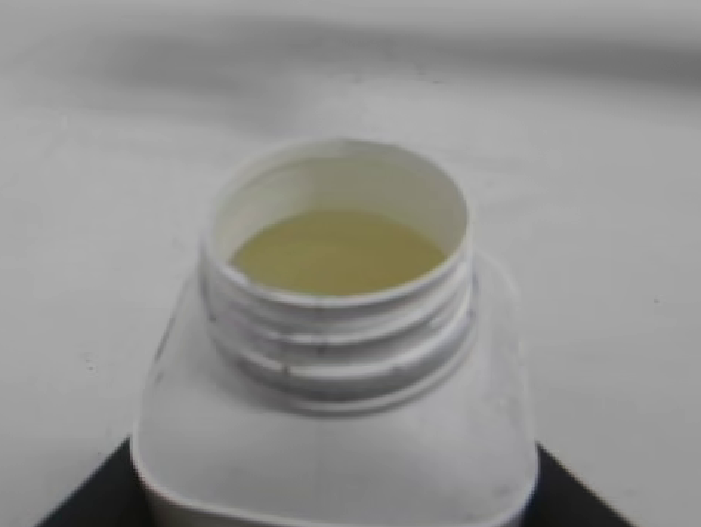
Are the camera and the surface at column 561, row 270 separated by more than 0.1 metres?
yes
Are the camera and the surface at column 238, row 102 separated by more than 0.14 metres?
yes
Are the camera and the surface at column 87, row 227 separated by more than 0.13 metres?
yes
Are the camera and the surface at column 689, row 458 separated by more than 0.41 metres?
no
